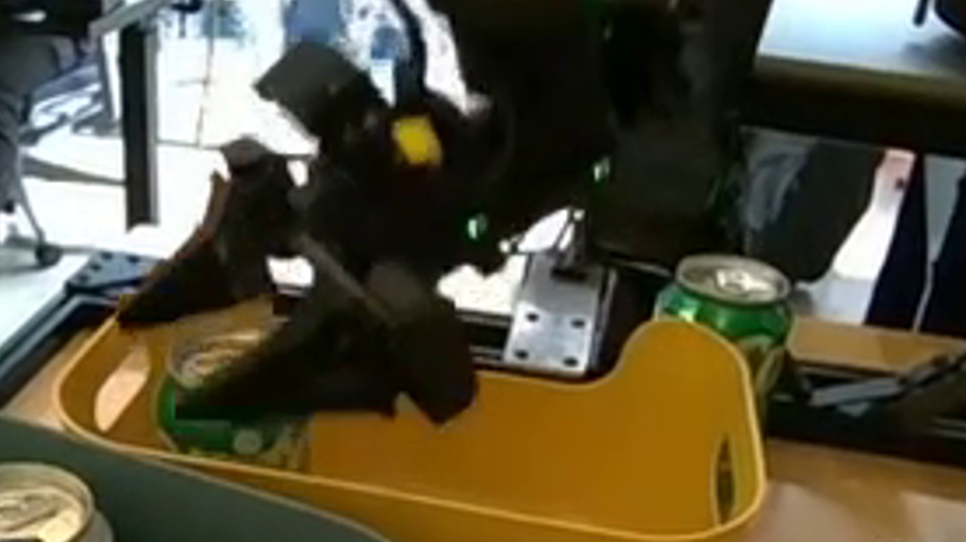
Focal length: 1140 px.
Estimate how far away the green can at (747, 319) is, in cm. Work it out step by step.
True size ≈ 6.7 cm
Edges: (680, 263), (785, 350)
Size in pixels = √((785 − 680)² + (350 − 263)²) = 136 px
Depth = focal length × true size ÷ size in pixels = 1140 × 6.7 ÷ 136 = 56.2 cm
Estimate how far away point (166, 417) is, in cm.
44.6
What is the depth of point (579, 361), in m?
0.70
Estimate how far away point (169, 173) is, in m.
2.89
